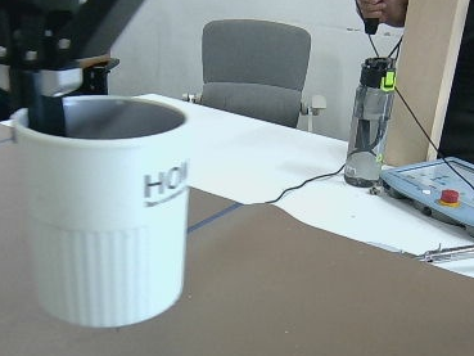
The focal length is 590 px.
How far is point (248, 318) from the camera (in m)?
0.52
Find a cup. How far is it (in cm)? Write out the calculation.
Pixel: (94, 278)
Edge pixels: (29, 221), (186, 198)
Size in pixels = sqrt((186 - 29)^2 + (221 - 198)^2) = 159 px
Physical size: about 8.0 cm
Distance from the camera = focal length * physical size / size in pixels = 590 * 8.0 / 159 = 29.7 cm
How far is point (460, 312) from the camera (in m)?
0.55
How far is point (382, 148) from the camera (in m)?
1.11
